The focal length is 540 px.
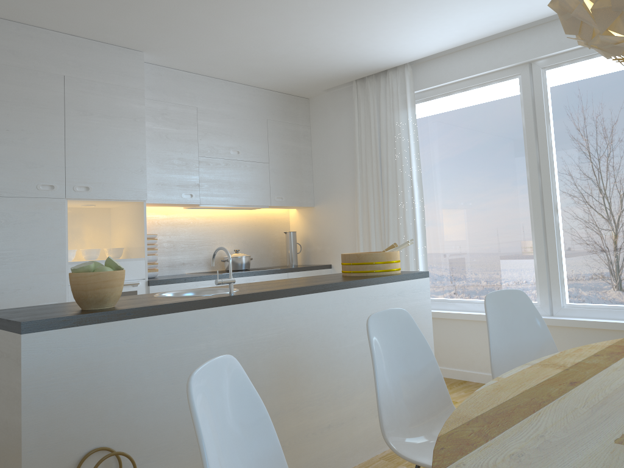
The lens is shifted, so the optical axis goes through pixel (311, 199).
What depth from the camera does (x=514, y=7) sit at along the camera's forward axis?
3694mm

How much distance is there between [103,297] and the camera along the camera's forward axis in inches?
79.9

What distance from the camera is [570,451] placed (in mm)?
1050

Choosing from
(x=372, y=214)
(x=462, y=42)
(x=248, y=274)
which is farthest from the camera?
(x=372, y=214)

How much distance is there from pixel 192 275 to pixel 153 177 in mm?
896

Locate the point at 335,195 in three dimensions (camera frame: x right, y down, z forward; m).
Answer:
(0.24, -0.05, 5.42)

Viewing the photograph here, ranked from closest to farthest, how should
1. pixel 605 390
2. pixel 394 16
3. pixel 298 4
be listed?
pixel 605 390, pixel 298 4, pixel 394 16

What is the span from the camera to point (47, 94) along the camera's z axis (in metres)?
3.62

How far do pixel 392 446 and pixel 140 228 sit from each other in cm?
290

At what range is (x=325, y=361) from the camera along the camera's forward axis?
2712 mm

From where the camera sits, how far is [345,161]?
210 inches

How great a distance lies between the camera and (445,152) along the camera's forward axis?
183 inches

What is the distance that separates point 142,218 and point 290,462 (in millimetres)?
2251

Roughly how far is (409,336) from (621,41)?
120cm

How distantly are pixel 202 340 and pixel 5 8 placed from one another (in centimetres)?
254

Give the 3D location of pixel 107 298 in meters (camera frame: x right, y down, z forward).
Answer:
(-0.77, 0.37, 2.04)

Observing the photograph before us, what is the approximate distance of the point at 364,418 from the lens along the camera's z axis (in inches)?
113

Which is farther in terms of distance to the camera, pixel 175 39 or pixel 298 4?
pixel 175 39

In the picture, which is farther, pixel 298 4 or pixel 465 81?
pixel 465 81

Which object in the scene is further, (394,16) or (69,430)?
(394,16)

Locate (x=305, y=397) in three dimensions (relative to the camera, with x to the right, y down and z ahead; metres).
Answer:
(-0.03, 0.95, 2.60)

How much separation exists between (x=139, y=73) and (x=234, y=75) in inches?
38.0

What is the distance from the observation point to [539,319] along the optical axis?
252 centimetres
